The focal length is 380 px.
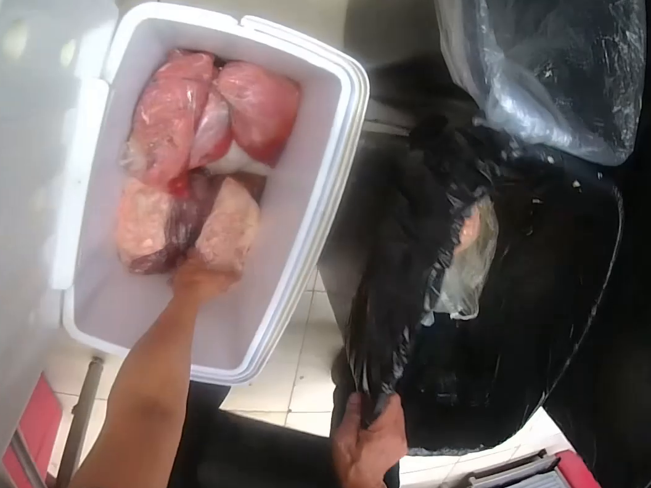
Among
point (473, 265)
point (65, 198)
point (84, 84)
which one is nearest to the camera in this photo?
point (84, 84)

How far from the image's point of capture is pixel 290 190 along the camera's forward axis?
24.96 inches

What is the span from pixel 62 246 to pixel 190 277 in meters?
0.219

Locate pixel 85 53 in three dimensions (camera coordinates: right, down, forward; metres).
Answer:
(-0.217, -0.184, 0.269)

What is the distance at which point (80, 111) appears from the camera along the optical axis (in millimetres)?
299

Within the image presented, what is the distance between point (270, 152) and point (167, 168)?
168 mm

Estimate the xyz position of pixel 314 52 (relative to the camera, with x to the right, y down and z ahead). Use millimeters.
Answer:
(-5, -205, 369)

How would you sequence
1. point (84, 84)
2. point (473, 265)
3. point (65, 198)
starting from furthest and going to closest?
point (473, 265), point (65, 198), point (84, 84)

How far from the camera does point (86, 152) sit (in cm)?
32.1

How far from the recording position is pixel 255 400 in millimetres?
909

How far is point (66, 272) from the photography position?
0.354 metres

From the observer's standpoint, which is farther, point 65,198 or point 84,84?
point 65,198

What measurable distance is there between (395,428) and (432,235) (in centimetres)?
22.1

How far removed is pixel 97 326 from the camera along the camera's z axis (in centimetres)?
48.5

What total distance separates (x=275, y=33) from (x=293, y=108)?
19.8cm

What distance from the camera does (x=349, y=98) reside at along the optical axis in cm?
40.2

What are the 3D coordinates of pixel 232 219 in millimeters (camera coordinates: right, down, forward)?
(-156, -41, 625)

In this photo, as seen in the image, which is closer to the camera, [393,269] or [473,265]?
[393,269]

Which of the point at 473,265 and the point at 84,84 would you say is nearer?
the point at 84,84

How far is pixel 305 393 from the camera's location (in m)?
0.953

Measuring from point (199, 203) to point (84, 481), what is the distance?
540 mm

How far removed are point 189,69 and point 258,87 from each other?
10.3 centimetres

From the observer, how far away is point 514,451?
1.299 metres
